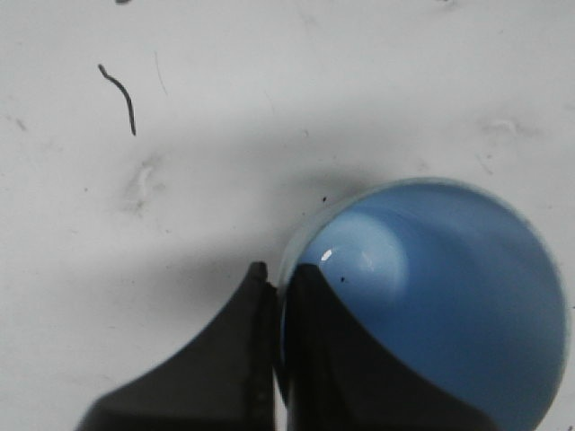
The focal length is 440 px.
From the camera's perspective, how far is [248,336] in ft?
0.271

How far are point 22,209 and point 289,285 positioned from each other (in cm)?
15.2

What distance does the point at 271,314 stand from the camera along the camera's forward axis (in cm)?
9.7

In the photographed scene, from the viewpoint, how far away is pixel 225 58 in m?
0.204

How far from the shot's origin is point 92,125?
0.203 m

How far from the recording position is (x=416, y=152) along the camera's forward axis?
0.208m

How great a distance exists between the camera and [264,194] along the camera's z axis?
20.6 cm

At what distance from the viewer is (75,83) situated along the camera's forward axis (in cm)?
20.3

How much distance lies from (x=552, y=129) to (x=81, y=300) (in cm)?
23.3

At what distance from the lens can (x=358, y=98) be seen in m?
0.206

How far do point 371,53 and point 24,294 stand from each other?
0.195m

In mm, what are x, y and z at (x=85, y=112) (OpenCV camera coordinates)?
(-93, -38, 203)

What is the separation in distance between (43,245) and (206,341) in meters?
0.156

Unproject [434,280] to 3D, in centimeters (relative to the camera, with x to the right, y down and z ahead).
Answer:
(5.7, 3.3, 17.2)

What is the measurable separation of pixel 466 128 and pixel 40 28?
0.660ft

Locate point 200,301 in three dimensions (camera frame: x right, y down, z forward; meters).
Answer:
(-0.041, 0.049, 0.206)

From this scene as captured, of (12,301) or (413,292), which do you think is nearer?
(413,292)

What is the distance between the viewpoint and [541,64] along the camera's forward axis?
0.208 meters

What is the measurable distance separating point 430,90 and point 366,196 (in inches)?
2.89

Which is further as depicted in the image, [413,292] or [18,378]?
[18,378]
